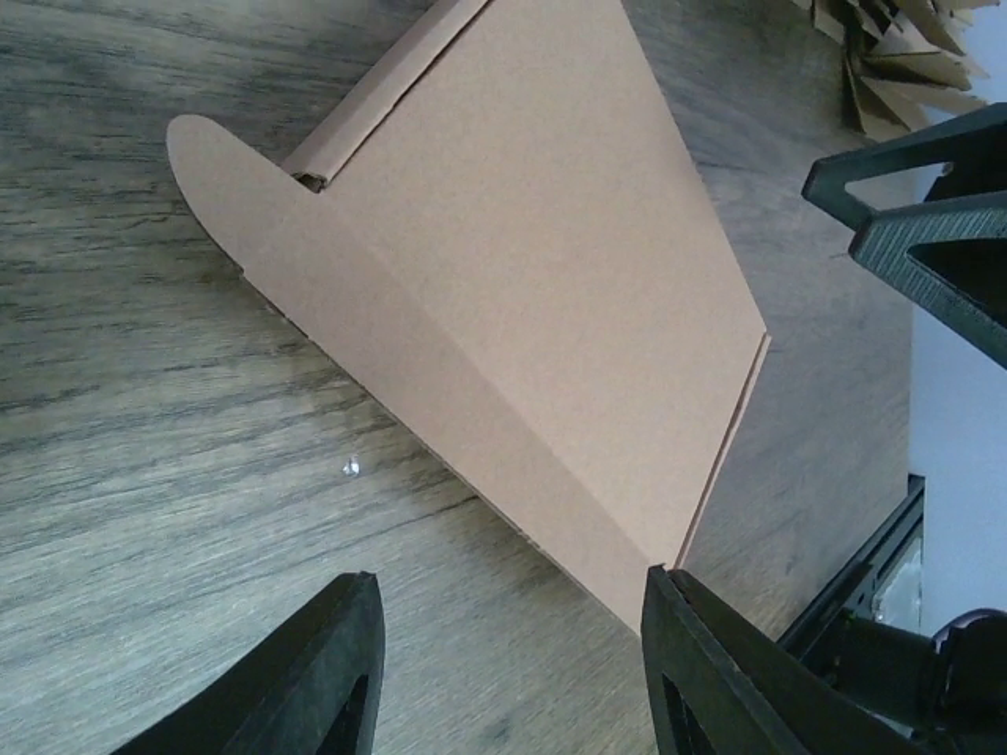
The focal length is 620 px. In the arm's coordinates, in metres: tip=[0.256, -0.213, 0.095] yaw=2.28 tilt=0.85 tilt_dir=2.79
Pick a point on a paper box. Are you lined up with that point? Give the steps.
Paper box: pixel (494, 239)
Going straight down, the gripper lands at: (267, 505)
Offset right in the image: about 0.050 m
Offset up in the image: about 0.069 m
Image right, in the arm's axes = (cos(yaw), sin(yaw)) = (cos(2.28), sin(2.28)) = (-0.651, 0.759)
Image up, in the arm's axes = (-sin(yaw), cos(yaw)) = (-0.759, -0.651)
Move = offset right * image right + offset up * image up = 0.050 * (-0.651, 0.759) + 0.069 * (-0.759, -0.651) = (-0.085, -0.007) m
Target = tip + move = (0.256, -0.213) + (-0.085, -0.007) = (0.171, -0.220) m
Distance to move = sqrt((-0.085)^2 + (-0.007)^2) = 0.085 m
Lined up (within 0.02 m)? 0.085 >= 0.02, so no
